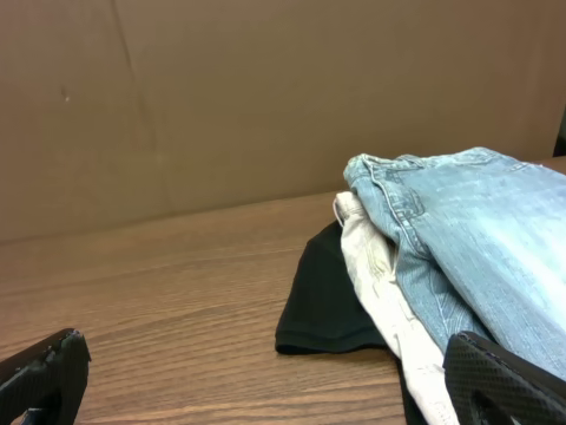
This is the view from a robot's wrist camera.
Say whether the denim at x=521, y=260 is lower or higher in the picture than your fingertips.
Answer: higher
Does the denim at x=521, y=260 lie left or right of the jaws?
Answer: right
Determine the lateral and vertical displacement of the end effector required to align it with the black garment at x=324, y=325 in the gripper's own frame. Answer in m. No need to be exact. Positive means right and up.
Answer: [0.05, -0.17]
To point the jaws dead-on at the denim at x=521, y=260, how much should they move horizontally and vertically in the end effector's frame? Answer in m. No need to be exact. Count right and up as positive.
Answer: [0.21, -0.10]
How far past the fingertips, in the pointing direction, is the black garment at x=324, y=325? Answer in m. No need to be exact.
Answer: 0.20
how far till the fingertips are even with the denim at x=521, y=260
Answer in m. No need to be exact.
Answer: 0.20
